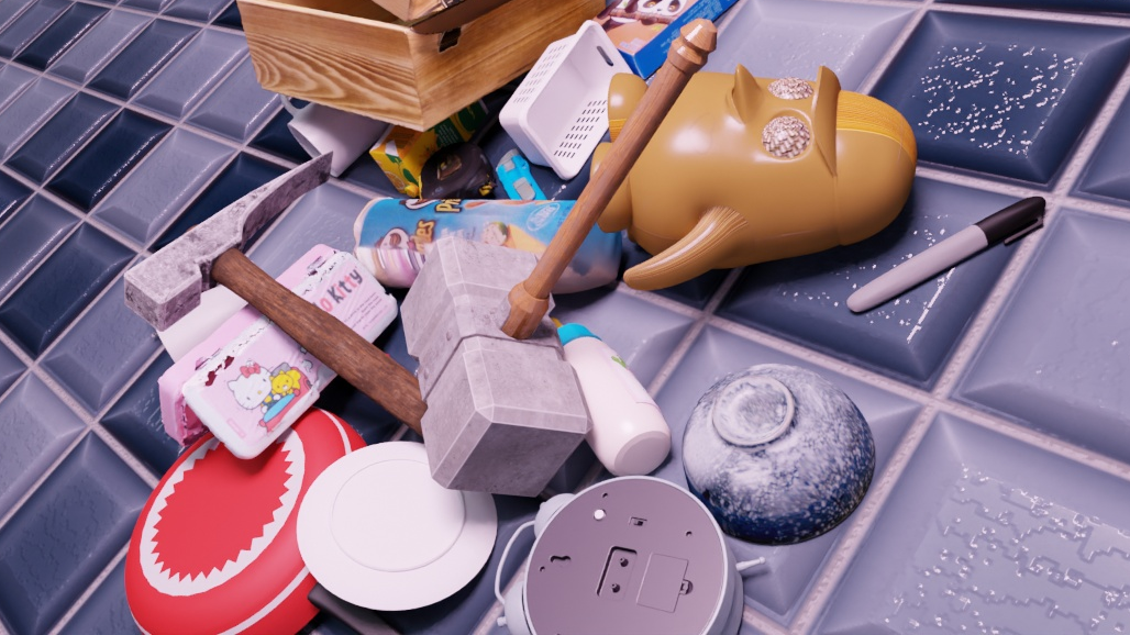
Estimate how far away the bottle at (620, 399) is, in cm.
69.1
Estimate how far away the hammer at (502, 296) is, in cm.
61.6
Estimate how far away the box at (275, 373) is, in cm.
79.4
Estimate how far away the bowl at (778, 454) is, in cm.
60.2
